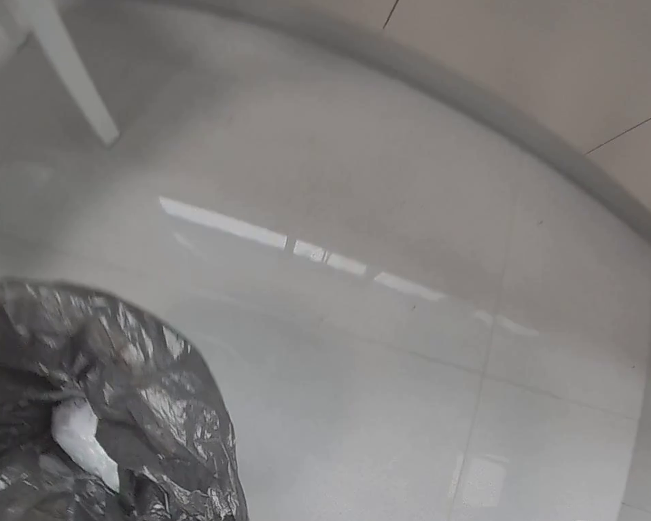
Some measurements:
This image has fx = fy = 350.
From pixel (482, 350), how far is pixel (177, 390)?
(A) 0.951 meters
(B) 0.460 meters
B
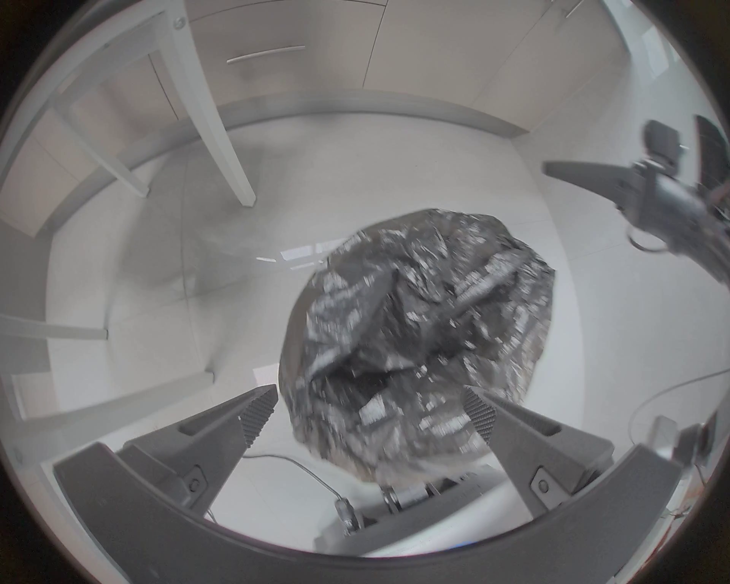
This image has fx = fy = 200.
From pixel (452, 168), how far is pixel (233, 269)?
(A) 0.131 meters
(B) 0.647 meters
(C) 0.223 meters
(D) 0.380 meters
B
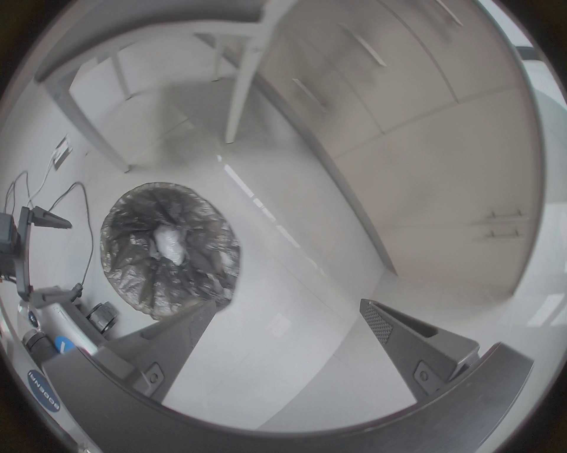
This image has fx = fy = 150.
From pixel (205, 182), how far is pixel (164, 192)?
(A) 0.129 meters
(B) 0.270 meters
B
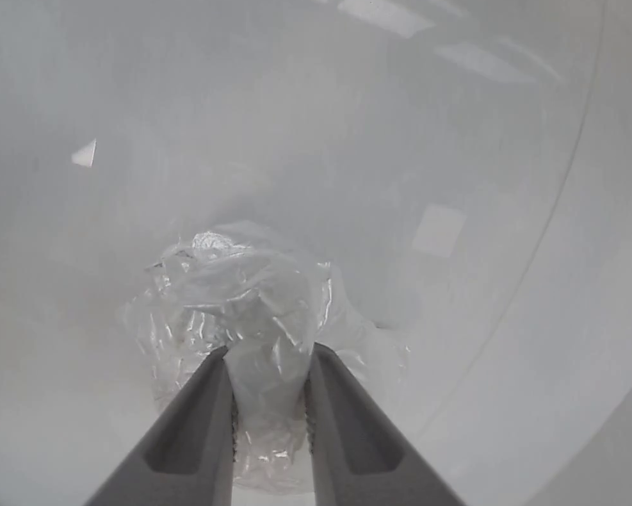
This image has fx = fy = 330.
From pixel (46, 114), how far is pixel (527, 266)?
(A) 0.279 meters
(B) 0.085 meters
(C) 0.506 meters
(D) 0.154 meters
A
